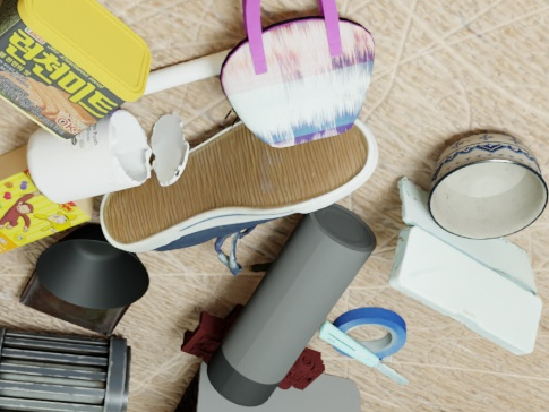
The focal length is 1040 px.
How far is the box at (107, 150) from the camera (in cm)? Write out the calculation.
Endpoints: (27, 170), (188, 143)
Actual size ~ 15.7 cm
Size in pixels = sqrt((188 - 27)**2 + (170 - 143)**2) = 163 px
Depth = focal length * actual size / size in pixels = 1040 * 15.7 / 163 = 100.2 cm
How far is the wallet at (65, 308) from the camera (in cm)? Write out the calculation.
Endpoints: (23, 288), (119, 322)
Actual size ~ 12.0 cm
Size in pixels = sqrt((119 - 23)**2 + (322 - 288)**2) = 102 px
Depth = focal length * actual size / size in pixels = 1040 * 12.0 / 102 = 122.4 cm
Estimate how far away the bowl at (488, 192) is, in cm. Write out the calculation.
Endpoints: (428, 194), (548, 194)
Actual size ~ 11.8 cm
Size in pixels = 548 - 428 = 120 px
Depth = focal length * actual size / size in pixels = 1040 * 11.8 / 120 = 102.3 cm
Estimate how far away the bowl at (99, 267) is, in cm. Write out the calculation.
Endpoints: (35, 267), (145, 267)
Actual size ~ 12.2 cm
Size in pixels = 145 - 35 = 110 px
Depth = focal length * actual size / size in pixels = 1040 * 12.2 / 110 = 115.3 cm
